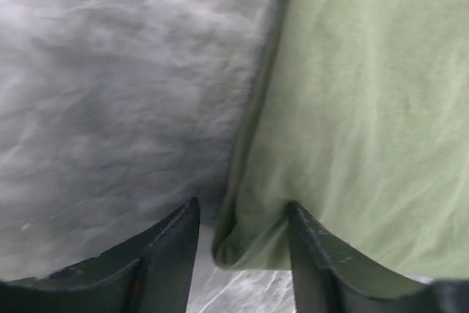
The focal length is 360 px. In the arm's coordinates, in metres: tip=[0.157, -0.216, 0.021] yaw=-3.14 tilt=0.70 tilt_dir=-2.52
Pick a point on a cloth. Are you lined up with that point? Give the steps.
Cloth: at (400, 110)
Going straight down, the gripper lands at: (241, 208)
Offset right in the image ≈ 0.094 m
Offset up in the image ≈ 0.024 m
Image right, in the arm's axes = (cos(yaw), sin(yaw)) = (cos(-3.14), sin(-3.14)) = (-1.000, -0.002)
Image up, in the arm's axes = (-sin(yaw), cos(yaw)) = (0.002, -1.000)
Move = offset right × image right + offset up × image up = 0.094 × (-1.000, -0.002) + 0.024 × (0.002, -1.000) = (-0.094, -0.024) m
Target = tip + move = (0.157, -0.216) + (-0.094, -0.024) = (0.063, -0.240) m
Length of the move = √((-0.094)² + (-0.024)²) = 0.097 m
Lined up (within 0.02 m)? 0.097 ≥ 0.02, so no
